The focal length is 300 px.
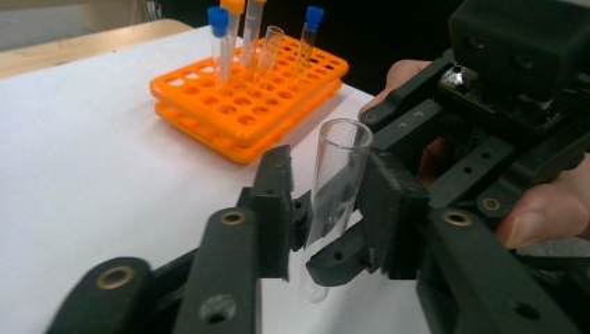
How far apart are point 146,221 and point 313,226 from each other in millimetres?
179

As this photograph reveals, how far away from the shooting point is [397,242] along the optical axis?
7.6 centimetres

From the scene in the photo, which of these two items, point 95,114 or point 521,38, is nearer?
point 521,38

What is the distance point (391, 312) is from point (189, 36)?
486mm

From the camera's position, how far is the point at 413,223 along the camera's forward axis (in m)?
0.074

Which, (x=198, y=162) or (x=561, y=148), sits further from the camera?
(x=198, y=162)

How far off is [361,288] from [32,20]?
2.423 meters

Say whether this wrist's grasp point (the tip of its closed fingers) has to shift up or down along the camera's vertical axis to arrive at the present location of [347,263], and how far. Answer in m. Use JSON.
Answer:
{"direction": "down", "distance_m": 0.025}

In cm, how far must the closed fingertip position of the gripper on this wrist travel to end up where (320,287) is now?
4.0

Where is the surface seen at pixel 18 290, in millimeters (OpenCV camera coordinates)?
(-164, 74, 179)

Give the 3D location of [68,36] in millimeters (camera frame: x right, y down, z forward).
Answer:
(-1288, -742, 1713)

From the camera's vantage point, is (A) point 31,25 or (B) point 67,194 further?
(A) point 31,25

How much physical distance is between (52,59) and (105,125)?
19.5 cm

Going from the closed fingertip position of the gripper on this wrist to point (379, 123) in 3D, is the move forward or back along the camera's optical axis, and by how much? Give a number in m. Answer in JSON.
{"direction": "forward", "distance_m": 0.032}

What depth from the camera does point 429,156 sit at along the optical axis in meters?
0.165

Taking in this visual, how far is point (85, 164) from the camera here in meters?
0.258

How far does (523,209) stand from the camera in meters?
0.105

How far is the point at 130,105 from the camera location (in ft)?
1.084

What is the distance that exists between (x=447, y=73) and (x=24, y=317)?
0.263 metres

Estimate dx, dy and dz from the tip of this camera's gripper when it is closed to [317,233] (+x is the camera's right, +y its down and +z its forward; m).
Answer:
(-0.003, 0.015, -0.014)

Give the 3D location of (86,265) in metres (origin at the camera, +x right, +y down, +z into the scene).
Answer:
(-0.137, 0.066, 0.198)

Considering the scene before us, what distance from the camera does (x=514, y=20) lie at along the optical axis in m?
0.107

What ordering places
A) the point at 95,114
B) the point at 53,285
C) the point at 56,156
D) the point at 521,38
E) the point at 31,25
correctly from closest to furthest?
the point at 521,38 < the point at 53,285 < the point at 56,156 < the point at 95,114 < the point at 31,25

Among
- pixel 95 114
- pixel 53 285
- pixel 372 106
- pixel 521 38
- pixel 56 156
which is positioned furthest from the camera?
pixel 95 114

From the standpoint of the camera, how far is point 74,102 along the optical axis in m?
0.315

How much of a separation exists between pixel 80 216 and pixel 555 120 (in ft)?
0.939

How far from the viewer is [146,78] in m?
0.376
